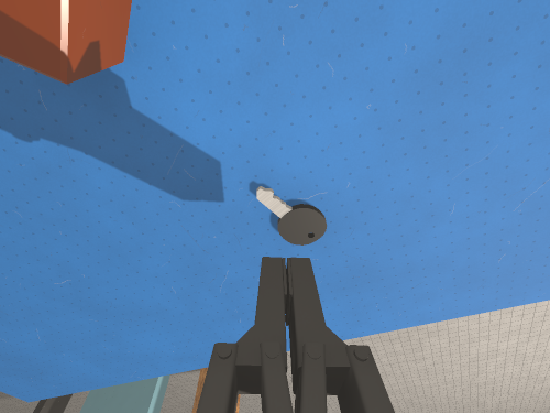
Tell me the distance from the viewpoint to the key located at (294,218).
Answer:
150 millimeters
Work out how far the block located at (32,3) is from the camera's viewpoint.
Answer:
66 millimeters
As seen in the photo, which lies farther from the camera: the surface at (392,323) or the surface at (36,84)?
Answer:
the surface at (392,323)
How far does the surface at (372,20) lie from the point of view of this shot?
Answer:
101 millimeters
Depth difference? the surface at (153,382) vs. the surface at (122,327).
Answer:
1113 millimeters
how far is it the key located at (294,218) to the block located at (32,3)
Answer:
122 millimeters
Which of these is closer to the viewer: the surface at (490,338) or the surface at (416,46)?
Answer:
the surface at (416,46)
